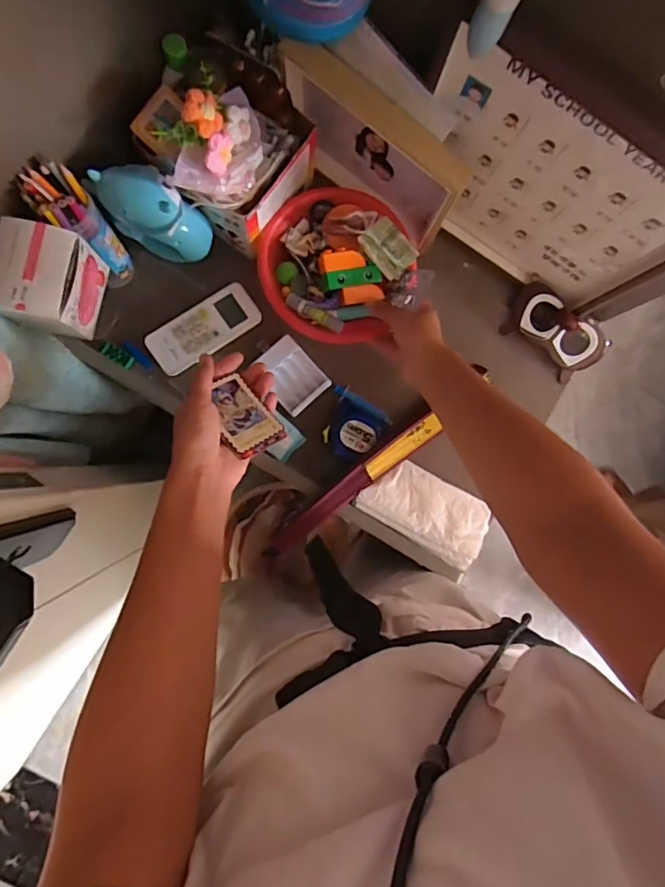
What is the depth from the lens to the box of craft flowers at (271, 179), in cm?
52.5
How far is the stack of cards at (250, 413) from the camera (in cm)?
48.3
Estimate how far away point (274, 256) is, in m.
0.563
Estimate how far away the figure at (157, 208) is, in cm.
54.0
